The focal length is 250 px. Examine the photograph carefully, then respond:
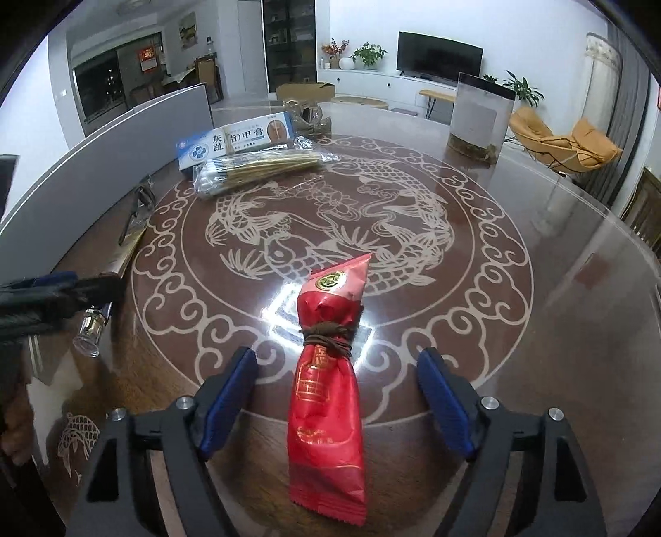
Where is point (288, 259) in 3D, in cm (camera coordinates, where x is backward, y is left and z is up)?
(-16.6, 3.1, 1.5)

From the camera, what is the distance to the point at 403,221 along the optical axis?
190 millimetres

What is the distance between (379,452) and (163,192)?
0.32m

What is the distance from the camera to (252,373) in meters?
0.11

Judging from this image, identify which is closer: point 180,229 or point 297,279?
point 297,279

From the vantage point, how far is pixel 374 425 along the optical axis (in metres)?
0.10

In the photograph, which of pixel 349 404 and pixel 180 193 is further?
pixel 180 193

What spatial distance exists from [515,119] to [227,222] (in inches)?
81.03

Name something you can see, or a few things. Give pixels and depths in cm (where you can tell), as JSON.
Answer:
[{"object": "red snack packet", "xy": [329, 397], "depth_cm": 8.8}, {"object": "white-faced clear container", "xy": [479, 116]}]

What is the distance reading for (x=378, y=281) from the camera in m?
0.15

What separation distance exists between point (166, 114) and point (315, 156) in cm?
25.0

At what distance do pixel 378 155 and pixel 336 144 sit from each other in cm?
6.0

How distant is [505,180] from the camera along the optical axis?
0.25 metres

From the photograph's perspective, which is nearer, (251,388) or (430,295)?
(251,388)

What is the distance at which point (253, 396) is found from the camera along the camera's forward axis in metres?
0.11

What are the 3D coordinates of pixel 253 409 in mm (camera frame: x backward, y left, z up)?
(-107, 40, -61)

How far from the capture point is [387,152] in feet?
0.91

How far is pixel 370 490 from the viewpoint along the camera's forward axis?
0.08 meters
